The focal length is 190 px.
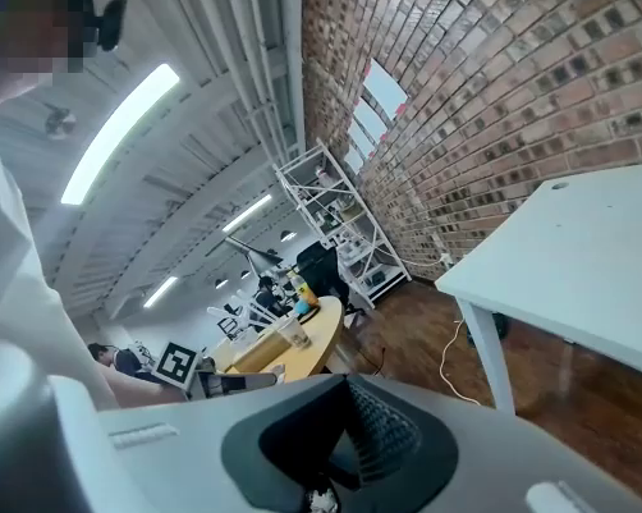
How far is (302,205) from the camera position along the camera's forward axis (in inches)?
84.95

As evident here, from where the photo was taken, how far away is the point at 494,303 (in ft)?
0.734

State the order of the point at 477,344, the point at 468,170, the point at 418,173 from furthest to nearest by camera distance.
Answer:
the point at 418,173 → the point at 468,170 → the point at 477,344

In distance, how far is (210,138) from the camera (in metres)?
2.386

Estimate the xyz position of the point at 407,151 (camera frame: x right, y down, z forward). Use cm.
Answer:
(50.5, -65.5, 105.4)

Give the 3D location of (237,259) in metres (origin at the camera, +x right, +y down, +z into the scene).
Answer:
(-1.883, 0.032, 4.263)

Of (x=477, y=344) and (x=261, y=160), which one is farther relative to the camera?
(x=261, y=160)

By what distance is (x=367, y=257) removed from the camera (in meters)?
2.352

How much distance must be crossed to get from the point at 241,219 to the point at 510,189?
448.3cm

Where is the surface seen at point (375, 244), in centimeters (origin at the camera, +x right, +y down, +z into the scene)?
(65.1, -14.7, 227.6)

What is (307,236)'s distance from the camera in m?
4.474

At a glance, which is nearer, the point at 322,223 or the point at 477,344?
the point at 477,344

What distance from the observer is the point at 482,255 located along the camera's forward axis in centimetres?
34.8

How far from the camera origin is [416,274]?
2.057m

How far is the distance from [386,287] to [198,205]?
3.390 meters

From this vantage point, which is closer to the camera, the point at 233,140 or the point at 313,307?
the point at 313,307

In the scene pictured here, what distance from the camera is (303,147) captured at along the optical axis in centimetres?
310.0

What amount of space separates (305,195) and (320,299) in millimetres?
1547

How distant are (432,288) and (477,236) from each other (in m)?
1.019

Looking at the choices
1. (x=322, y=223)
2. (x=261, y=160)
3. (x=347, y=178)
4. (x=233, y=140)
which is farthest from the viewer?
(x=261, y=160)

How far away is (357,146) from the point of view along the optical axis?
5.114 ft

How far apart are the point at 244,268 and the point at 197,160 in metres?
2.391

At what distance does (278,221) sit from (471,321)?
173.66 inches
